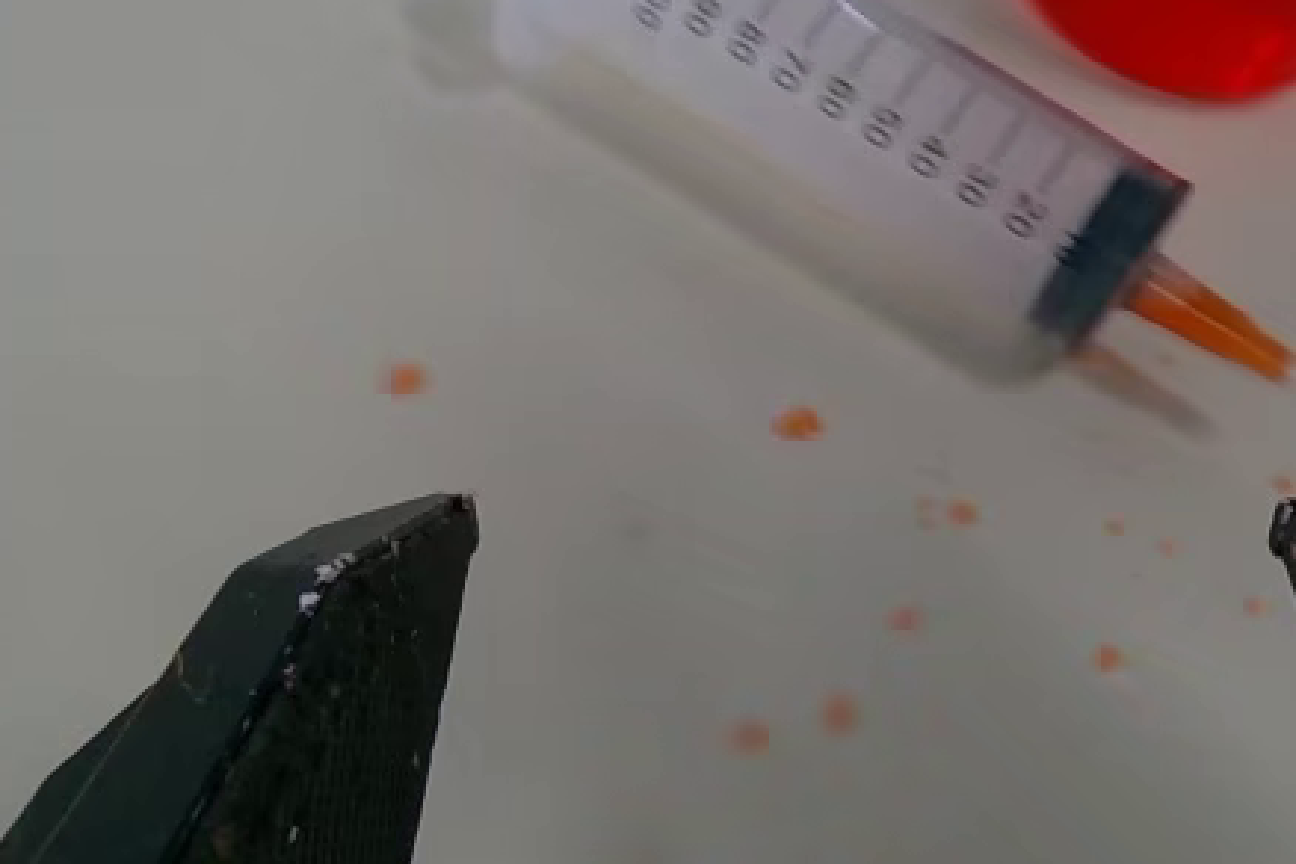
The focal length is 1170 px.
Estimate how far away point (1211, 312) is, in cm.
20.9
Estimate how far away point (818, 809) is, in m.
0.145
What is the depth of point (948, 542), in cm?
17.7
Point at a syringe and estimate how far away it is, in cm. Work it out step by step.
Position in the image: (829, 131)
Edges: (784, 249), (925, 26)
Apparent size = √((925 − 784)² + (249 − 26)²) = 264 px
Real size ≈ 4.6 cm
Depth = focal length × real size / apparent size = 1170 × 4.6 / 264 = 20.4 cm
